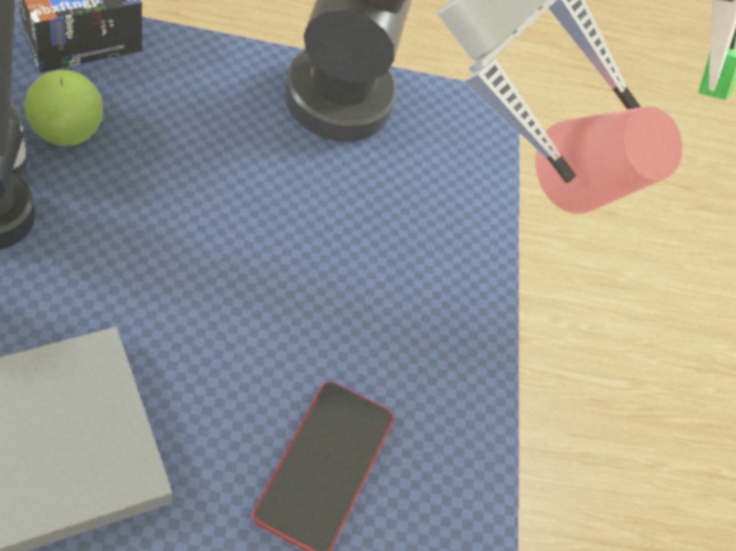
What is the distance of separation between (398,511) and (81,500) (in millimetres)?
279

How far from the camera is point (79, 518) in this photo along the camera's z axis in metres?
0.823

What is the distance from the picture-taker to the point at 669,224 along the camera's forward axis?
226.9 cm

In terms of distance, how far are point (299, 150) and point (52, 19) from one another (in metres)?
0.292

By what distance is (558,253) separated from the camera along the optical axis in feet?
7.097

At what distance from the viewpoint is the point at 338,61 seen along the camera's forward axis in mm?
1037

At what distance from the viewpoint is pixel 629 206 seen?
7.461 feet

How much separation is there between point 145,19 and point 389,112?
0.310 metres

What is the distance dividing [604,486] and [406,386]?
1.036m

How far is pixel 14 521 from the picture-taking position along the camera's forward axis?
0.812 m

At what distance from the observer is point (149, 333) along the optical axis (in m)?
0.956

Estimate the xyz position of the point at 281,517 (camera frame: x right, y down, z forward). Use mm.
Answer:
(-76, 213, 877)

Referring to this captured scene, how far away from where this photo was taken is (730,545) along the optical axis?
1.874 meters

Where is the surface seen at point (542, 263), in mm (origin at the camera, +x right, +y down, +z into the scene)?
(370, -26, 2140)

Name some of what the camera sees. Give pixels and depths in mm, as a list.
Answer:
- phone (323, 469): 909 mm
- box (47, 444): 851 mm
- block (723, 78): 997 mm
